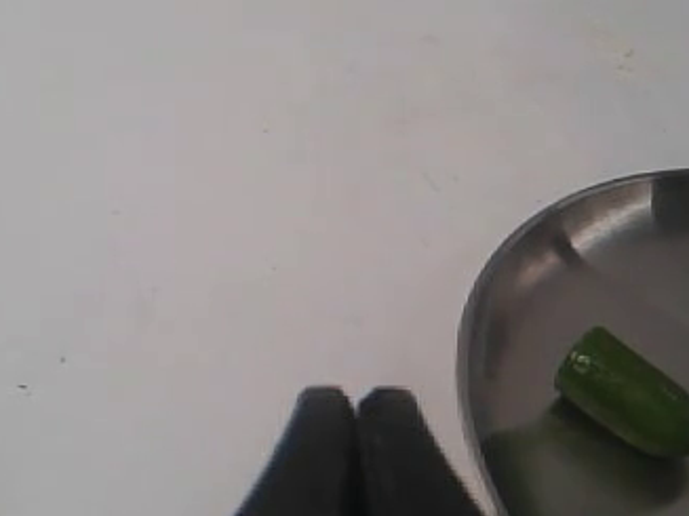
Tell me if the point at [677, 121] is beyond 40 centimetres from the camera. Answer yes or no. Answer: yes
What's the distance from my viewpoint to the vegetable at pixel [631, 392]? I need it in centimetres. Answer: 31.7 centimetres, roughly.
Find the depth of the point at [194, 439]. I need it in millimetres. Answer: I'd say 313 millimetres.
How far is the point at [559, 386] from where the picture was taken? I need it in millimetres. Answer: 333 millimetres, roughly.
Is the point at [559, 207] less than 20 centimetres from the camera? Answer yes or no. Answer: no
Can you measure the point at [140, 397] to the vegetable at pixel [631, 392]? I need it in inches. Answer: Approximately 5.9 inches.
